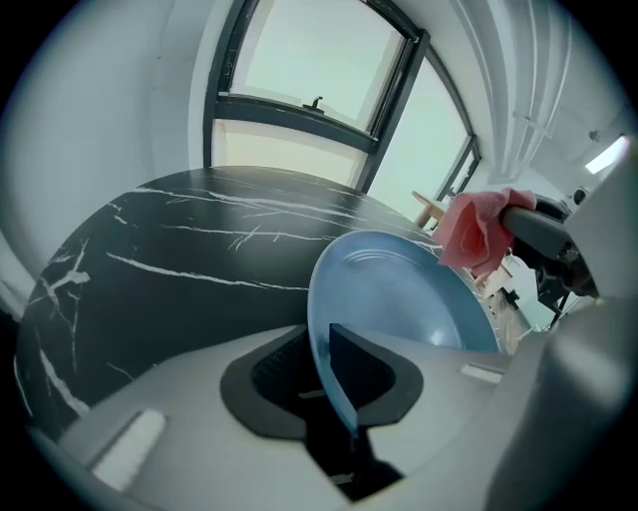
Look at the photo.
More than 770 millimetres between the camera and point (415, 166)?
yes
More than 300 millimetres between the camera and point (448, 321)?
no
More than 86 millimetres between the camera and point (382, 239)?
yes
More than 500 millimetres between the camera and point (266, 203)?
no
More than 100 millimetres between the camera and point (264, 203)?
yes
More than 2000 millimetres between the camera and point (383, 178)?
no
